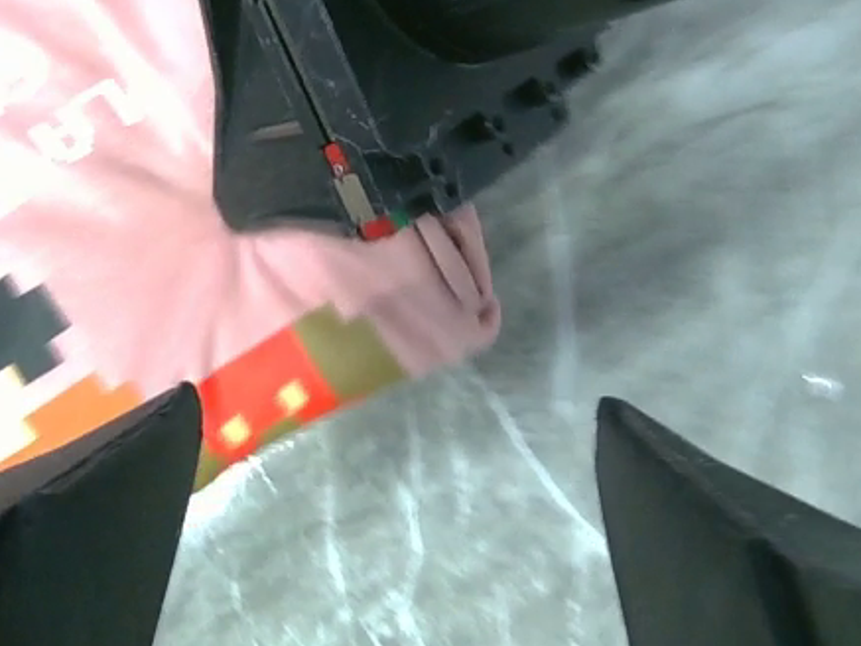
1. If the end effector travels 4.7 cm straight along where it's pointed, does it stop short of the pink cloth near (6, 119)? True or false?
true
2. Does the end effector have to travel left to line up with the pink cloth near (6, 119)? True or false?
true
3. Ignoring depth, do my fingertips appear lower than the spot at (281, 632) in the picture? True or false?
false
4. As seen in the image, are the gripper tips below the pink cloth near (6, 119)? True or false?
true
